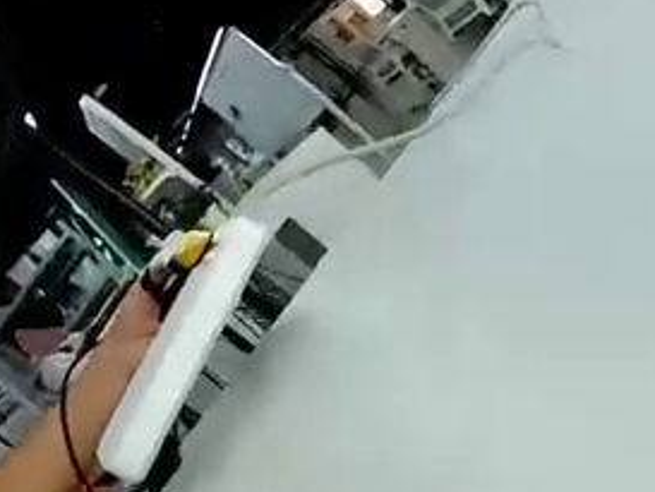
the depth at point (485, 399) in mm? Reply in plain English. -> Close to 177 millimeters.
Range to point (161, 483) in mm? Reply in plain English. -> About 398 millimeters from the camera.
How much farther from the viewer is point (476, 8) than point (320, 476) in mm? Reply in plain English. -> Approximately 3129 millimeters.
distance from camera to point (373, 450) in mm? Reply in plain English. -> It's roughly 210 millimeters from the lens.
